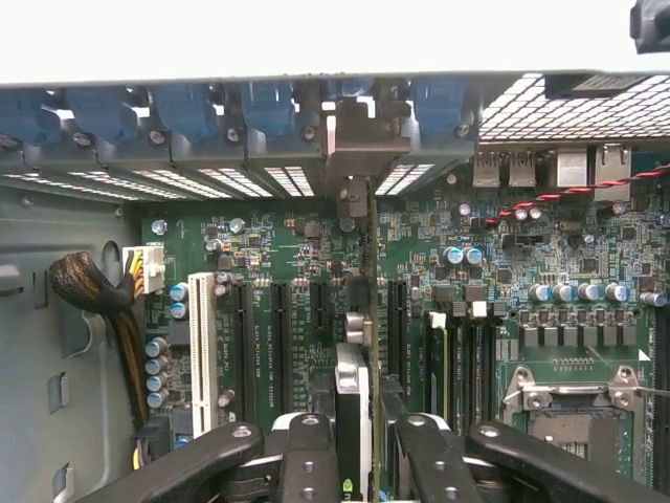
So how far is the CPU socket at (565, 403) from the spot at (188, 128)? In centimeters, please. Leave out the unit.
22.7
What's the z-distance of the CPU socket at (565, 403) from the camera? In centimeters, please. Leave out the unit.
21.9
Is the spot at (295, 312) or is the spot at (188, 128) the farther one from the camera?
spot at (295, 312)
